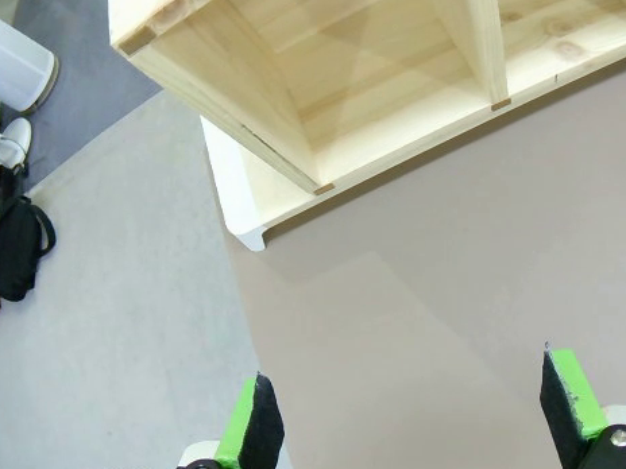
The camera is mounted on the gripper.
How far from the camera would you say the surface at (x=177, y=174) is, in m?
1.728 m
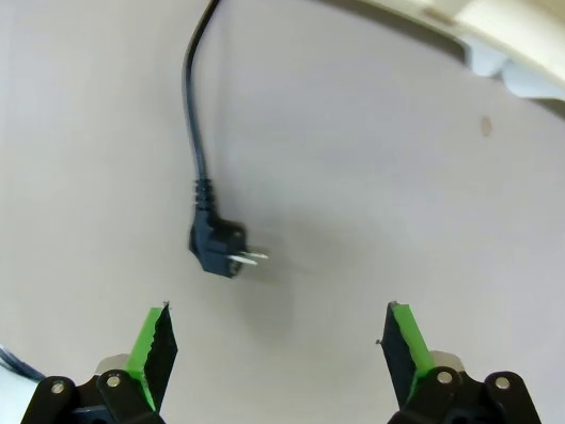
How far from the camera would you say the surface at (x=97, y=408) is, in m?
0.085 m
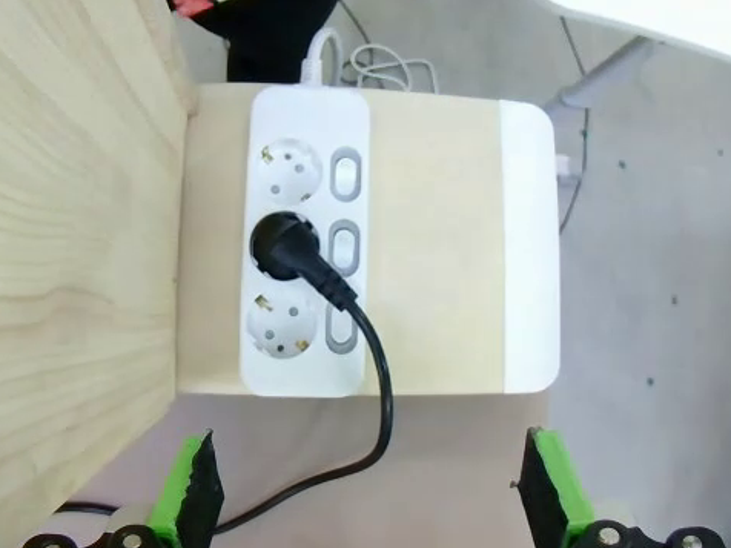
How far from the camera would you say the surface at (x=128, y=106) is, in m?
0.206 m
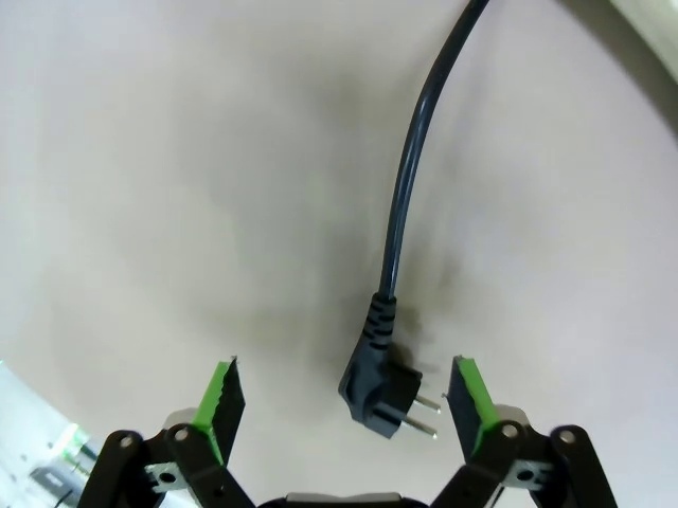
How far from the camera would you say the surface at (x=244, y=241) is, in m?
0.170 m
